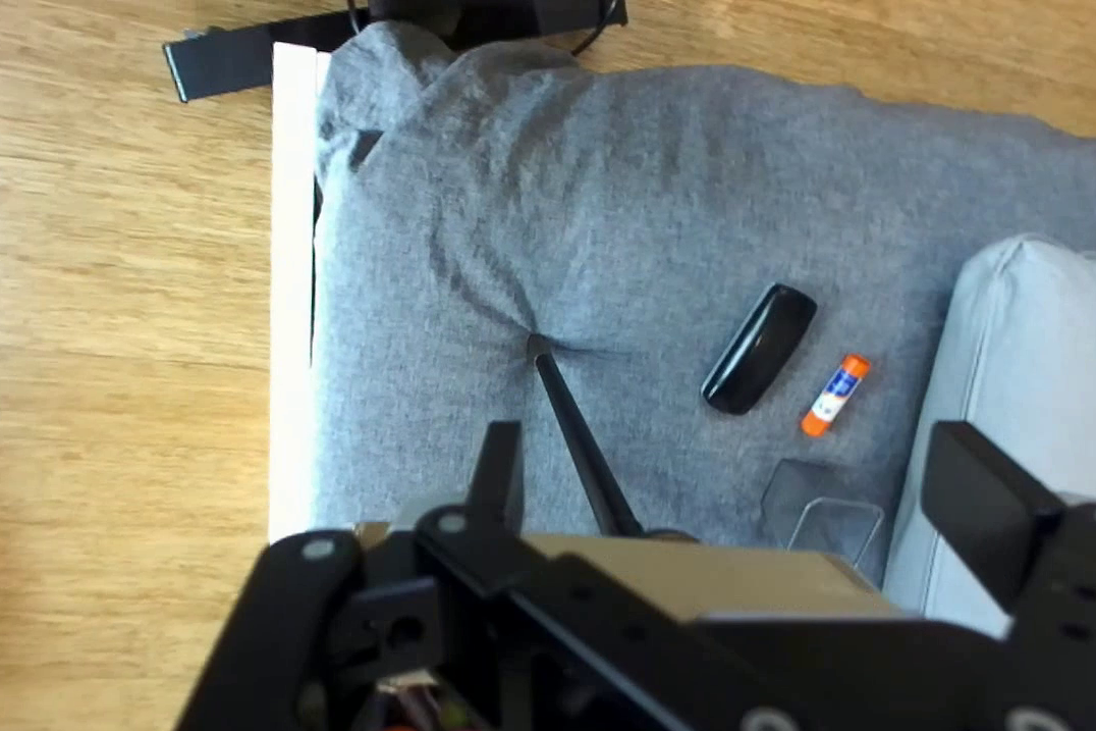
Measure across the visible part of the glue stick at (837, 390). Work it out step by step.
Physical span ≈ 11.0 cm
Opposite edges: (808, 434), (861, 357)
Span in pixels = √((861 - 808)² + (434 - 357)²) = 93 px
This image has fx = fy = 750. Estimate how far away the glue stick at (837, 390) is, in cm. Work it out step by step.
Distance = focal length × physical span / span in pixels = 750 × 11.0 / 93 = 88.7 cm
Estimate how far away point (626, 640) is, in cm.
8.4
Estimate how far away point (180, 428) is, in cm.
120.4
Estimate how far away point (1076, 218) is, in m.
0.970
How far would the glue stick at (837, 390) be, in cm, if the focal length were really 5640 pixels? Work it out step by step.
Distance = focal length × physical span / span in pixels = 5640 × 11.0 / 93 = 667.1 cm
